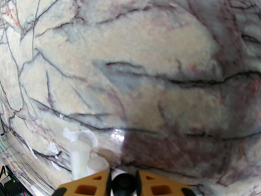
Operator: Measure how far the black cap near (x=123, y=183) is from the gripper's fingertips. (Unit: inches) Number only.
Robot: 0.5
